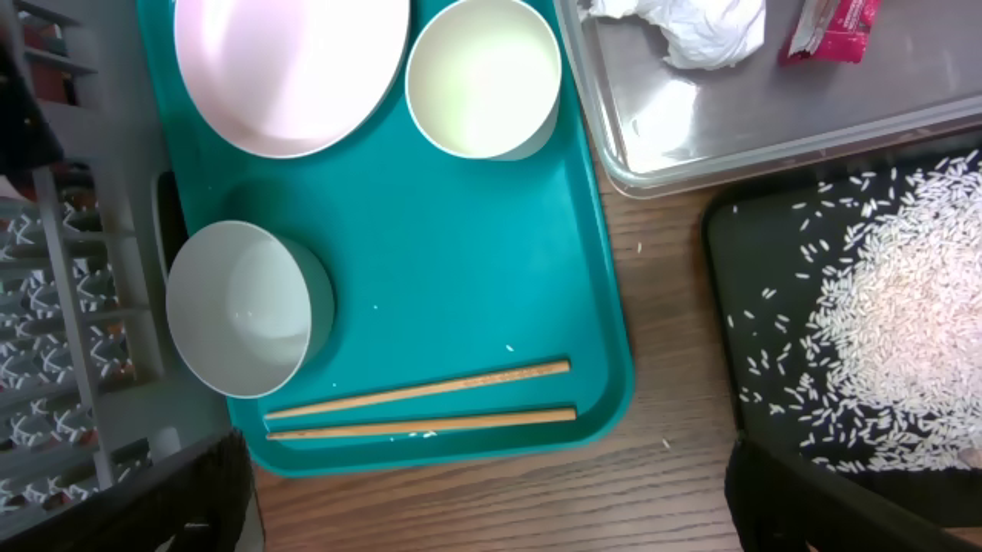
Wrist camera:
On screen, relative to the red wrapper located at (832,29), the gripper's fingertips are lower.
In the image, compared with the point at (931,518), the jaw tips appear higher.
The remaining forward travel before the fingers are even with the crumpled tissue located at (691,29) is 209 mm.
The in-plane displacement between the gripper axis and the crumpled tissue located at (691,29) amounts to 102 mm right and 80 mm up.
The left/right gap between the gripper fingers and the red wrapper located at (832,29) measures 159 mm right.
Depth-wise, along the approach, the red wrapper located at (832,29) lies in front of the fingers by 185 mm.
